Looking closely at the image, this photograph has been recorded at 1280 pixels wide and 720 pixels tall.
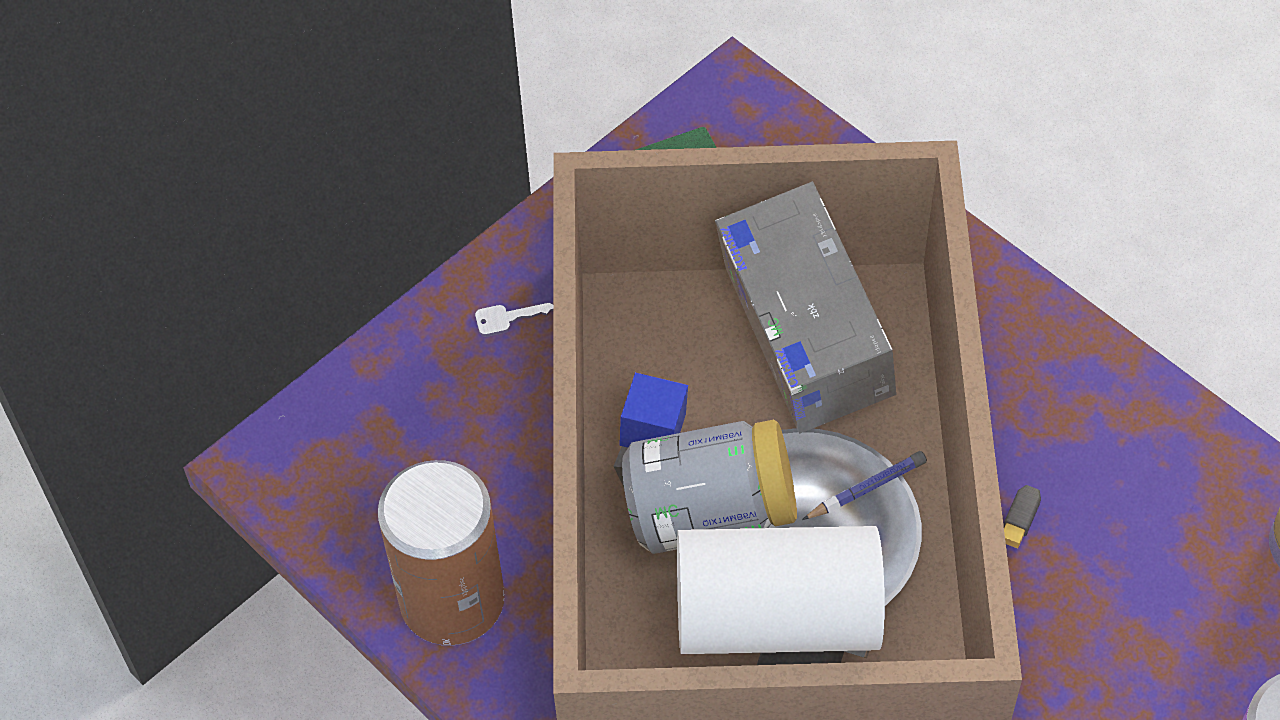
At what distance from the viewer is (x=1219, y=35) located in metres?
2.639

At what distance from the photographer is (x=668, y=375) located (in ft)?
5.058

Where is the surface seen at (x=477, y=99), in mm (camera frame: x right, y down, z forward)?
(-142, -227, 2025)

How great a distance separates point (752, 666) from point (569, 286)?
0.281m

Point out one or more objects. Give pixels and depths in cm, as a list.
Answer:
- plug (1021, 515): 146.8 cm
- key (503, 318): 156.9 cm

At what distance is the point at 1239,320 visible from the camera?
95.60 inches

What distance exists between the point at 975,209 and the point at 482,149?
0.664 metres

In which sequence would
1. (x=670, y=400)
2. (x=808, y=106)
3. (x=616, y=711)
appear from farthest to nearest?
(x=808, y=106) > (x=670, y=400) > (x=616, y=711)

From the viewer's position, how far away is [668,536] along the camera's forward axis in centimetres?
137.1

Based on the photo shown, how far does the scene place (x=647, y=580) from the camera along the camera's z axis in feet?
4.787

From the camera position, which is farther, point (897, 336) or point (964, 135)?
point (964, 135)

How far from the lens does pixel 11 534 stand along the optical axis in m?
2.323

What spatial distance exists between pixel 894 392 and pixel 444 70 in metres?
0.647

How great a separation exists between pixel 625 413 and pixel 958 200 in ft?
0.835

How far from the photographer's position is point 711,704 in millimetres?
1308

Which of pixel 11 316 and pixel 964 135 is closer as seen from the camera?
pixel 11 316

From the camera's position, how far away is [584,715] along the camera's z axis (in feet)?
4.319

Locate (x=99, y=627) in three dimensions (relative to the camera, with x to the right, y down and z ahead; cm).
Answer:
(-52.7, 26.1, 226.5)
